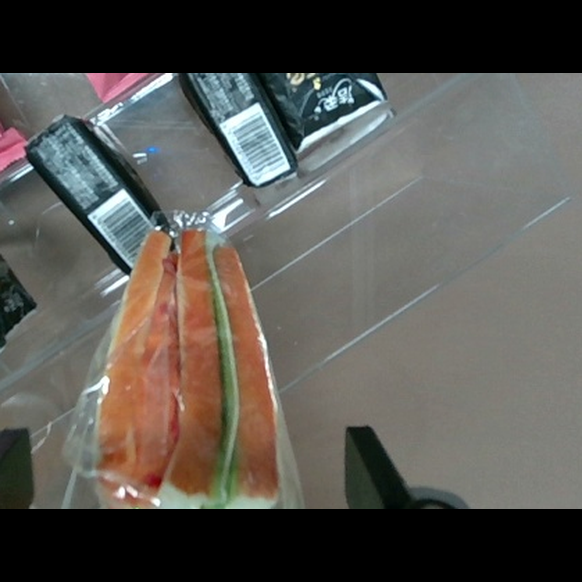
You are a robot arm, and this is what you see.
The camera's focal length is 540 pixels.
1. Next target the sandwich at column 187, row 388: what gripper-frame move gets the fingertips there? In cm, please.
To get to the sandwich at column 187, row 388: 0.2 cm left, 1.3 cm up and 0.0 cm forward.
